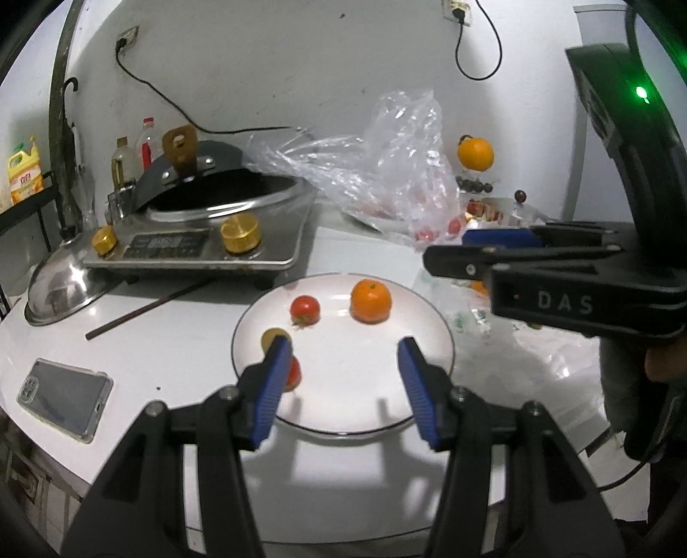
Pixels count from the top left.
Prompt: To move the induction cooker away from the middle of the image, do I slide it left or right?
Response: left

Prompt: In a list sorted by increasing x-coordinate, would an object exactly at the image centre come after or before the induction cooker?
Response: after

